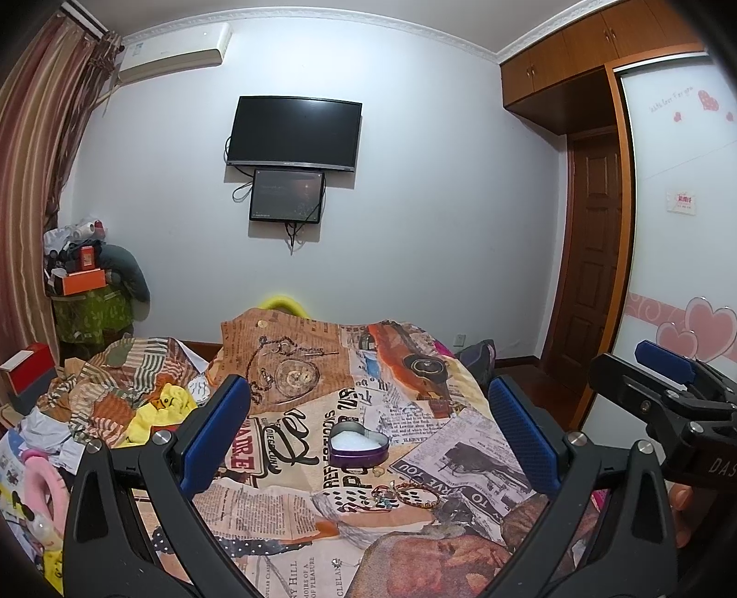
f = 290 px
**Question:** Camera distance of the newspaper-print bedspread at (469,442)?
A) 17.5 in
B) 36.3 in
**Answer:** A

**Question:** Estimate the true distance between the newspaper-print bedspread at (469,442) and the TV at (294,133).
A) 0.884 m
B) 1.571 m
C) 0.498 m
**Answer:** B

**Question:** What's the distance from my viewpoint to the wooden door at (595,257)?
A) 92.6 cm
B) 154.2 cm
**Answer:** B

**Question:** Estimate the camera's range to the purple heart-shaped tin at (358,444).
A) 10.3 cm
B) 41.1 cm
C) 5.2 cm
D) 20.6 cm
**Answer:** B

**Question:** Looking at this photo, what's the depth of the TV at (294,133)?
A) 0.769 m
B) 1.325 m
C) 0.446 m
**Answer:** B

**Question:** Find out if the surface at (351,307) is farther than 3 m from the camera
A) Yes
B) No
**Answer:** B

